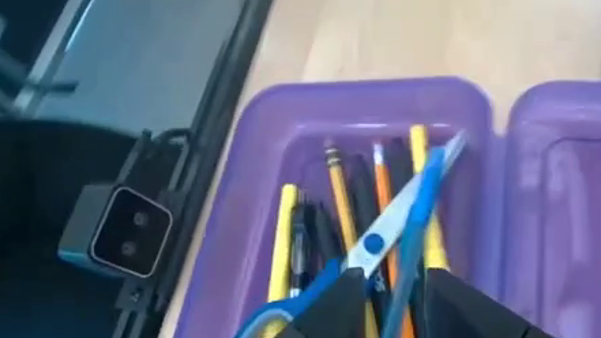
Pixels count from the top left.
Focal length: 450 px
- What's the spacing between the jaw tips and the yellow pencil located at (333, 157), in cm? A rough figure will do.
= 15
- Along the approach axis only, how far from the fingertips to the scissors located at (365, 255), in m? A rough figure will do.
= 0.10
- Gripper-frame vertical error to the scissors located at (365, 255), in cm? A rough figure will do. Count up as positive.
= -3
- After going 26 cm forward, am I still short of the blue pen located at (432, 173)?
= No.
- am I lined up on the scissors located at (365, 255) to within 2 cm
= No.
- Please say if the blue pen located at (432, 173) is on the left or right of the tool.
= right
